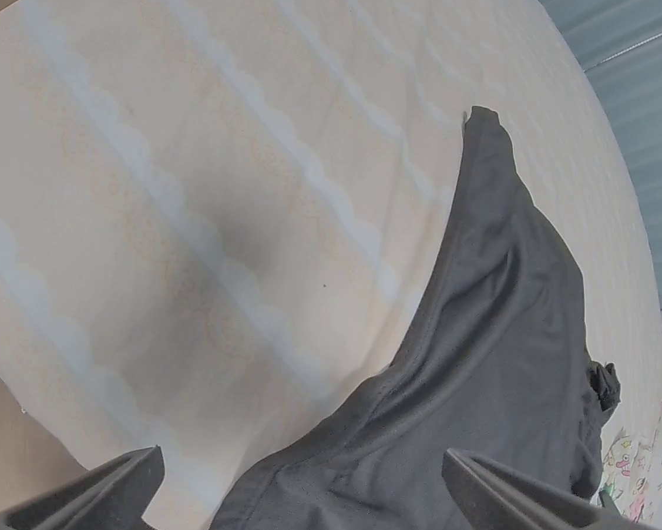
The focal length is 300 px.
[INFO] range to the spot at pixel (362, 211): 7.4 inches.
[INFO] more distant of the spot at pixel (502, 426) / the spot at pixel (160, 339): The spot at pixel (502, 426).
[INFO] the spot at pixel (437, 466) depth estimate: 6.8 inches.
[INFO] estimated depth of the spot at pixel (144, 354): 4.5 inches.
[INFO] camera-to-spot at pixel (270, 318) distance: 5.8 inches.
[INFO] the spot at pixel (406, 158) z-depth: 8.6 inches.
